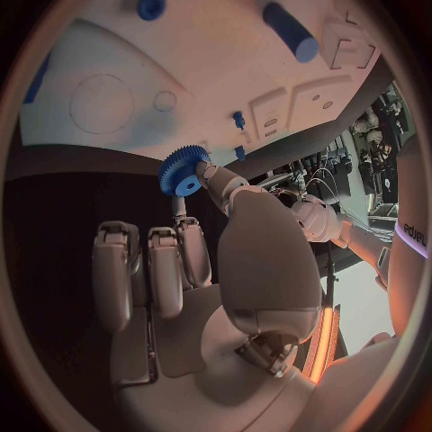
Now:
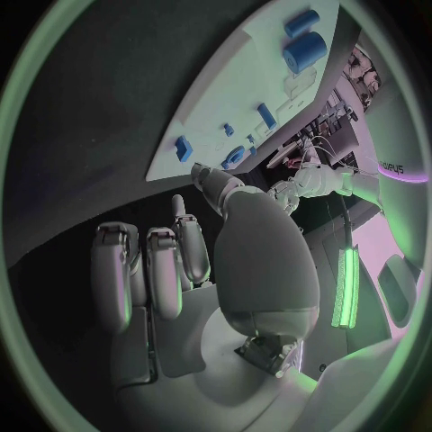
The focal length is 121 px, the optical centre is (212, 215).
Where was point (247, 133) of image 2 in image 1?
[236, 109]
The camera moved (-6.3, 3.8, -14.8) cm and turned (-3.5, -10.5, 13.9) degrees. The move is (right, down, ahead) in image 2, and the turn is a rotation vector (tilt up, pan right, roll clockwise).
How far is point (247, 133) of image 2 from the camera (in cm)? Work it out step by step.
In image 1: (236, 109)
Lens distortion: too large to triangulate
Estimated depth ≈ 27.2 cm
